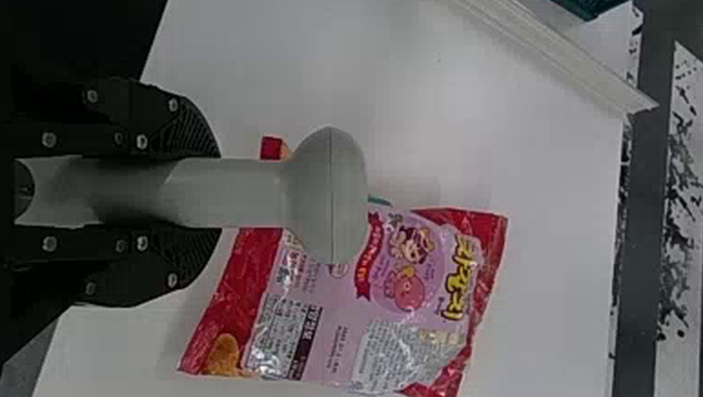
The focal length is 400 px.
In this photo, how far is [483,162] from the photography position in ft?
1.45

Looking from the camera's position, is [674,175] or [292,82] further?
[674,175]

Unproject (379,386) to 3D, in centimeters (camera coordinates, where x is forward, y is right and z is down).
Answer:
(29.4, 2.1, 13.9)

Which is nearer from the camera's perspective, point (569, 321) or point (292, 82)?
point (292, 82)

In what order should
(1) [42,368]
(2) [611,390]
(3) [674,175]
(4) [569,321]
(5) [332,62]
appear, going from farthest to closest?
1. (3) [674,175]
2. (2) [611,390]
3. (4) [569,321]
4. (5) [332,62]
5. (1) [42,368]

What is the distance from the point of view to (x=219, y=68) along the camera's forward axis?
0.31 metres

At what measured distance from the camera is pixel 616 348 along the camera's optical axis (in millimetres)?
1772

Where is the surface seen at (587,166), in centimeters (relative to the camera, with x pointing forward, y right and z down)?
(52.9, 31.4, -4.3)

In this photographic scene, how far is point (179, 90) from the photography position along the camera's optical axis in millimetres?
298

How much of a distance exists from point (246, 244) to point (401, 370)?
5.86 inches

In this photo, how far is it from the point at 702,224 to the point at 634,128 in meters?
0.77

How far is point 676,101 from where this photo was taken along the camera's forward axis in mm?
2181

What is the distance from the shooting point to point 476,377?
1.361 ft

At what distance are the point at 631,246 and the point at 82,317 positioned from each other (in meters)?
2.21

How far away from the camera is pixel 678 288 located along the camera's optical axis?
204.9 centimetres

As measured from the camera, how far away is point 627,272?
6.075 feet

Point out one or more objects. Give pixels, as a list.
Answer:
- scanner [328,195]

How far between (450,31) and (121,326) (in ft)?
1.36
